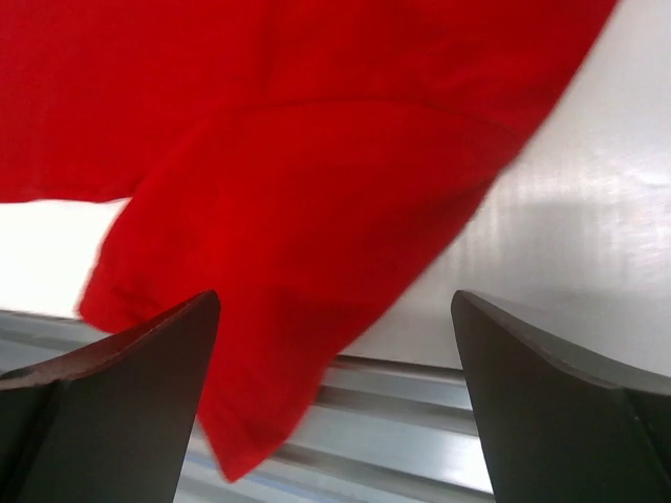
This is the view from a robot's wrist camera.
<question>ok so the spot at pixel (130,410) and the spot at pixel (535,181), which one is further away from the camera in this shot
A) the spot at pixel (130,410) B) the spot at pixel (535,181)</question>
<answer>B)</answer>
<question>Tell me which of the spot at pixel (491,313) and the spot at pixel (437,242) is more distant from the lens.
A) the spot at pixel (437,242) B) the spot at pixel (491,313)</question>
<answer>A)</answer>
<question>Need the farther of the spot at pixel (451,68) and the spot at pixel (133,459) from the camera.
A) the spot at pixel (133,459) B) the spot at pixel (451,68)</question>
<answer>B)</answer>
